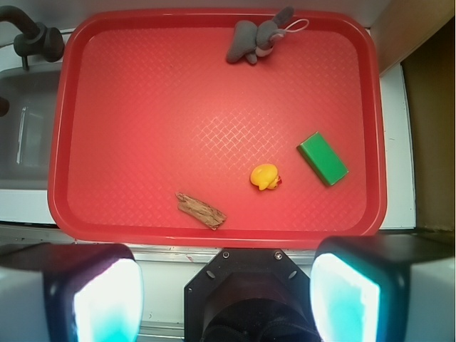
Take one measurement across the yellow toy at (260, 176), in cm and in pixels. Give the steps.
Actual span ≈ 3.4 cm
Edges: (250, 178), (278, 175)
Apparent span = √((278 − 250)² + (178 − 175)²) = 28 px
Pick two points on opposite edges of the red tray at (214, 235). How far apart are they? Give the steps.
Actual span ≈ 41.6 cm
Edges: (54, 124), (382, 132)
Apparent span = √((382 − 54)² + (132 − 124)²) = 328 px
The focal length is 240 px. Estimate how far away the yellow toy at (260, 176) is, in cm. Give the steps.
Depth = focal length × actual span ÷ apparent span = 240 × 3.4 ÷ 28 = 29.1 cm
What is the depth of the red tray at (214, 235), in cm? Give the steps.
Depth = focal length × actual span ÷ apparent span = 240 × 41.6 ÷ 328 = 30.4 cm
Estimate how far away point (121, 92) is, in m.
0.307
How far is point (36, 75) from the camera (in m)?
0.324
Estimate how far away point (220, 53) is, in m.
0.311
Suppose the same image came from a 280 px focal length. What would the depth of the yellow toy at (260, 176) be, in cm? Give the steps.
Depth = focal length × actual span ÷ apparent span = 280 × 3.4 ÷ 28 = 34.0 cm
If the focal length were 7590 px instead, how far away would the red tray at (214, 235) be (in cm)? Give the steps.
Depth = focal length × actual span ÷ apparent span = 7590 × 41.6 ÷ 328 = 962.6 cm
